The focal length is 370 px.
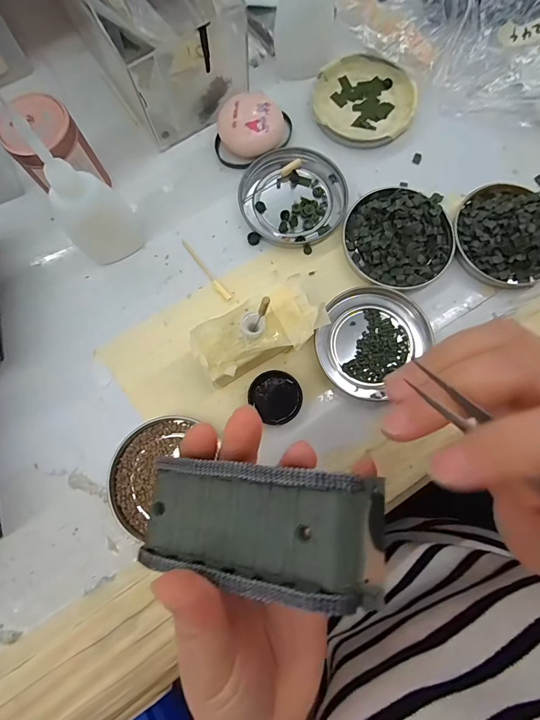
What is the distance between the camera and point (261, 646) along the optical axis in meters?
0.16

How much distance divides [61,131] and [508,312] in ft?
1.05

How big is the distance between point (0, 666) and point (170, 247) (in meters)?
0.29

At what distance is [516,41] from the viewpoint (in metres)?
0.28

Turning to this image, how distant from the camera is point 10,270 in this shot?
27.9cm

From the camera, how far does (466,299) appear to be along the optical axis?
0.27 m

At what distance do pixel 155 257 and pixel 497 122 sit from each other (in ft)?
0.94

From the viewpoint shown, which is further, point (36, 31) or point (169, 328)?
point (36, 31)

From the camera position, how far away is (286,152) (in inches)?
11.34

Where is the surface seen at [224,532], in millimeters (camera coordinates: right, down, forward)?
(-18, 66, 143)

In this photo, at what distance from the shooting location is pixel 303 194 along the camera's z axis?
28.6cm

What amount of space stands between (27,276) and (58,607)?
22.7 centimetres

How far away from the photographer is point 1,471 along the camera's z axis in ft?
0.82

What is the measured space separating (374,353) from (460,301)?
0.247ft

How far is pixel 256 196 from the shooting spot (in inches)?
11.25

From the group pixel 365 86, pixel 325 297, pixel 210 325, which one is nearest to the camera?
pixel 210 325

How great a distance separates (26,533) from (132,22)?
339mm

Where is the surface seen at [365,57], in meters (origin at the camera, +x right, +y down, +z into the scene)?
(0.077, -0.244, 0.301)

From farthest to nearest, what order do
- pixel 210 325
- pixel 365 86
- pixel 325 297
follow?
pixel 365 86 > pixel 325 297 > pixel 210 325

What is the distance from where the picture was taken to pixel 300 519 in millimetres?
133

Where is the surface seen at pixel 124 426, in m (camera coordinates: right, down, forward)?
(-0.098, 0.045, 0.252)

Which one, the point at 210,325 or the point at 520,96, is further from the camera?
the point at 520,96
